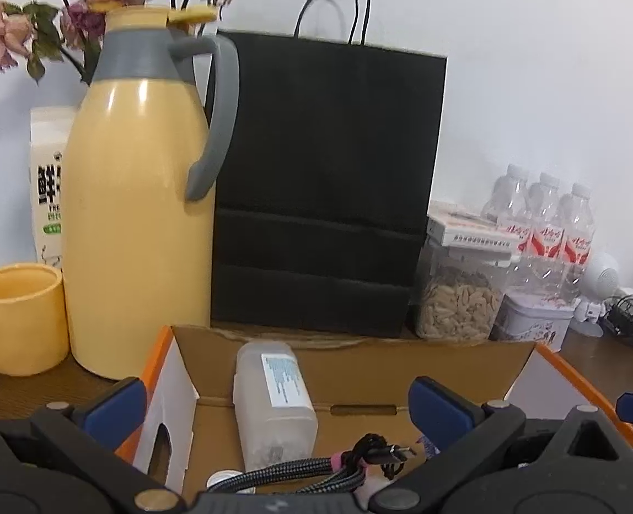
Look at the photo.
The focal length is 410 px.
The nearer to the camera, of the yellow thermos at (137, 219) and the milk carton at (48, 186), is the yellow thermos.
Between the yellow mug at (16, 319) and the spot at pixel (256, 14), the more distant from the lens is the spot at pixel (256, 14).
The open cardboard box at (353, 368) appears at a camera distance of thirty-two centimetres.
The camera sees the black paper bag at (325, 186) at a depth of forty-four centimetres.
